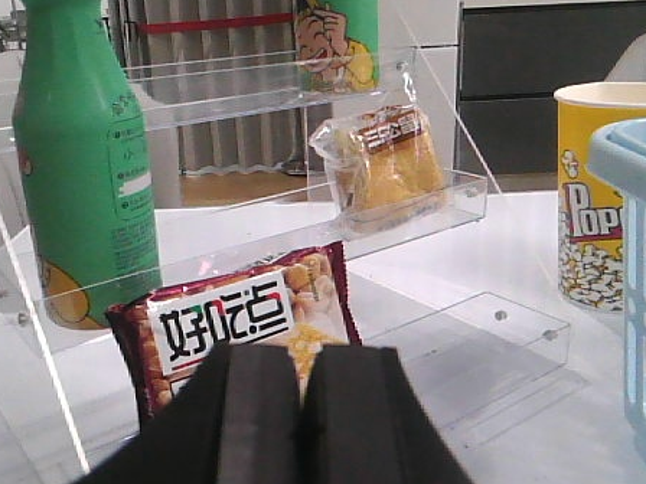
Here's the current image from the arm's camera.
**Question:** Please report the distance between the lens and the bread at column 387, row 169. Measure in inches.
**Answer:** 19.5 inches

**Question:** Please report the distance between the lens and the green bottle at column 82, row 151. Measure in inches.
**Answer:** 13.7 inches

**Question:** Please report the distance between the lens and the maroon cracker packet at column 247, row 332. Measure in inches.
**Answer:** 14.7 inches

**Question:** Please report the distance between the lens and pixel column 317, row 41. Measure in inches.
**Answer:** 20.8 inches

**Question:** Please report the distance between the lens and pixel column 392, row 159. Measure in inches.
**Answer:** 19.6 inches

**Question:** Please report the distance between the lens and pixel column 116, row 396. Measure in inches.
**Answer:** 19.9 inches

